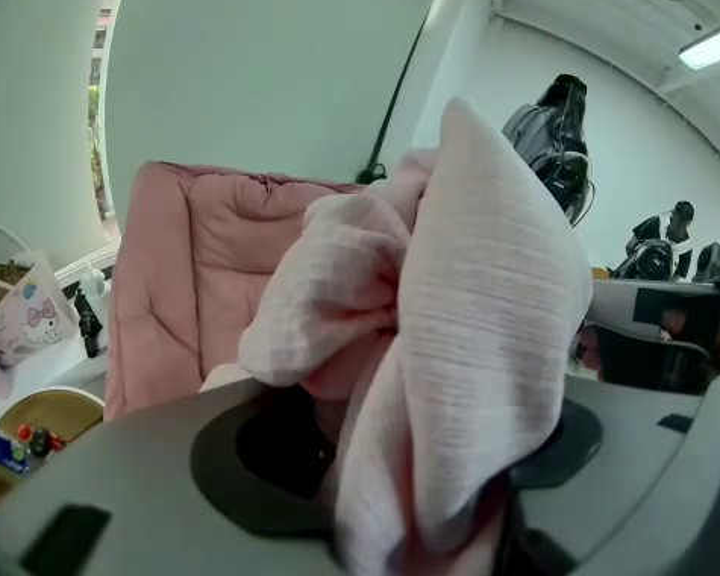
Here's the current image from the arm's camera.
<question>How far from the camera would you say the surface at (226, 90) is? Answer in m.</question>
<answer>0.558 metres</answer>
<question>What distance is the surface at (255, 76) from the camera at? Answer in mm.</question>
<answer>596 millimetres</answer>
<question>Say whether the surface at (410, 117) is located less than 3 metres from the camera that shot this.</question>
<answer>Yes</answer>
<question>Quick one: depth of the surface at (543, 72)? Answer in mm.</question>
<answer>1192 millimetres</answer>
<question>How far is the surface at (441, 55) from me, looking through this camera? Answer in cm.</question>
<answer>106.5 centimetres</answer>
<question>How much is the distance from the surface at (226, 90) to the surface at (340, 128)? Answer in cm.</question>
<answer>74.8 centimetres</answer>
